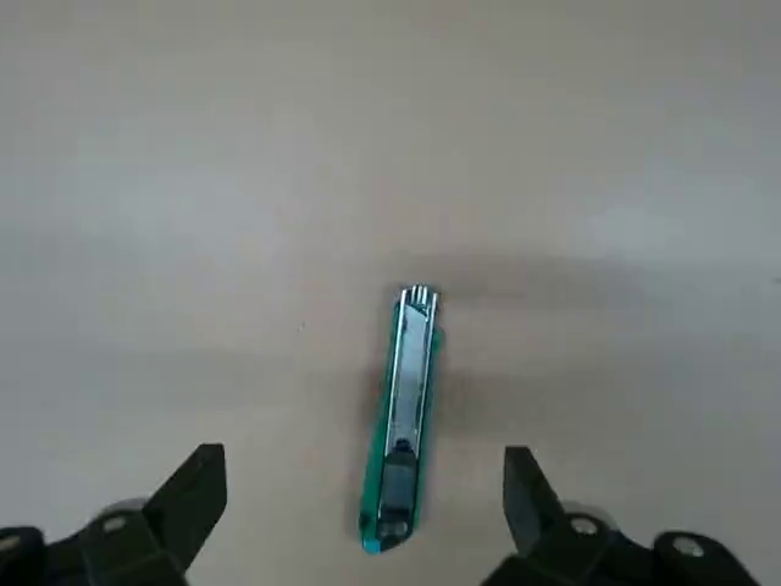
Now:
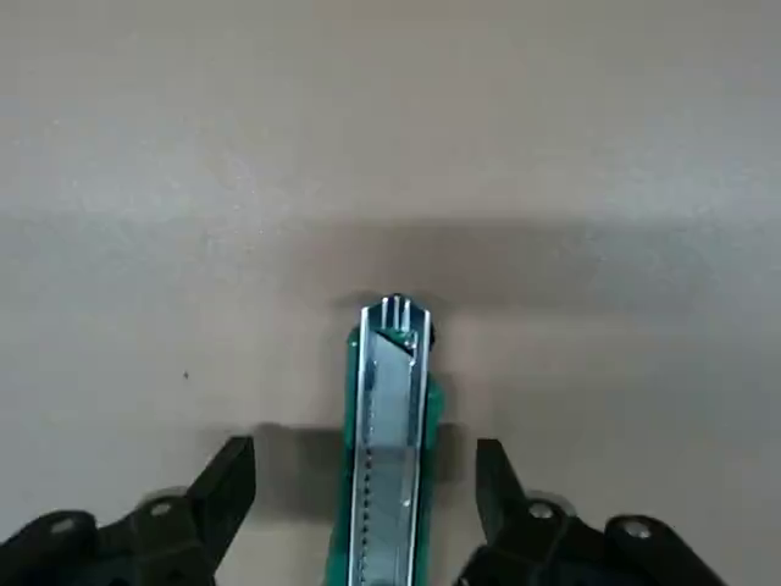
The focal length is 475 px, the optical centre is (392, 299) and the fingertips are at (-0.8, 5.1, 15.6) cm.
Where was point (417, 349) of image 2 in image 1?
[430, 312]
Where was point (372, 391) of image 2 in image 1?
[404, 339]
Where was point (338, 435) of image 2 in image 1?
[381, 368]
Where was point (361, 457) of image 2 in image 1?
[396, 382]
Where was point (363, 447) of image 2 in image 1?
[397, 375]
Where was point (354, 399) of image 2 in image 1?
[394, 345]
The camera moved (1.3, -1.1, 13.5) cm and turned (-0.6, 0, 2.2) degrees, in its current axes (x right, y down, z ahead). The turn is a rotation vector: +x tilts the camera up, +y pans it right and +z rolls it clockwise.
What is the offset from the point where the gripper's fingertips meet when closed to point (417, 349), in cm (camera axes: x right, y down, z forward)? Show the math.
In image 1: (430, 312)
Lens distortion: small
Corrected for the turn = (430, 312) rotated by (0.6, 0, -2.2) degrees = (430, 306)
Shift in y = 306 - 349 = -43 px
Pixels from centre = 306 - 299 = 7 px
Depth = (focal length * move down - pixels from centre * move ahead) / shift = (475 * (-1.1) - 7 * 13.5) / (-43) = (-522.5 - 94.5) / (-43) = -617 / (-43) = 14.3 cm
Right of the camera = (x - centre x) * depth / focal length = (417 - 392) * 14.3 / 475 = 0.8 cm
Down from the camera = (y - centre y) * depth / focal length = (349 - 299) * 14.3 / 475 = 1.5 cm
Offset = (right, down, depth) - fingertips = (0.8, 1.5, 14.3) - (-0.8, 5.1, 15.6) = (1.6, -3.6, -1.3) cm
Between the fingers? no
